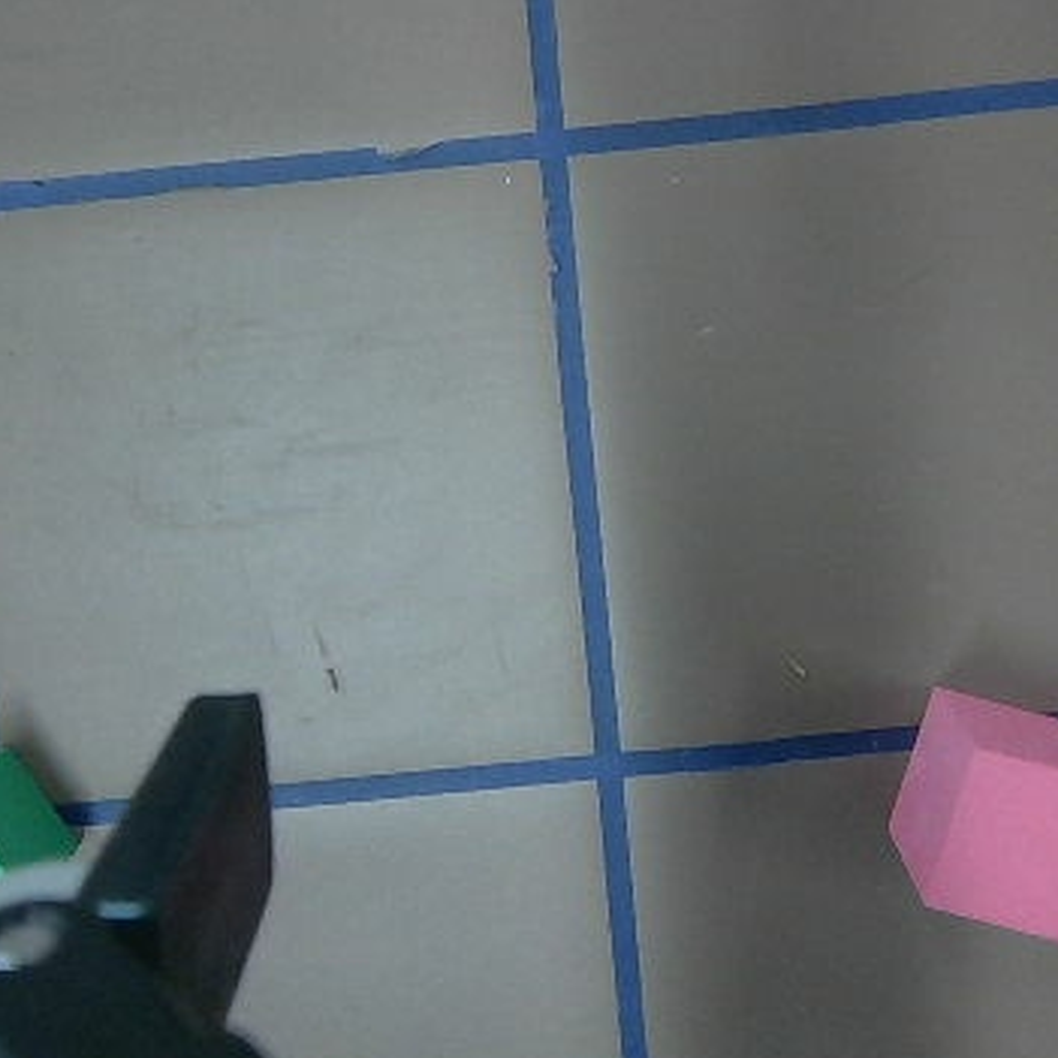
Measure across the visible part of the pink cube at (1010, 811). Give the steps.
Real size ≈ 7.3 cm
Edge pixels: (982, 918), (1035, 716)
Size in pixels = √((1035 − 982)² + (918 − 716)²) = 209 px
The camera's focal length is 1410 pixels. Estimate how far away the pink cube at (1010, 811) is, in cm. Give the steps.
Distance from the camera = focal length × real size ÷ size in pixels = 1410 × 7.3 ÷ 209 = 49.2 cm
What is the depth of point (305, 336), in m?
0.515
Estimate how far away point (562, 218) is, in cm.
51.0
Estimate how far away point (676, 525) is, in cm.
52.4
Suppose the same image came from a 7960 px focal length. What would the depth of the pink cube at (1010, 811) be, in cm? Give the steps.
Distance from the camera = focal length × real size ÷ size in pixels = 7960 × 7.3 ÷ 209 = 278.0 cm
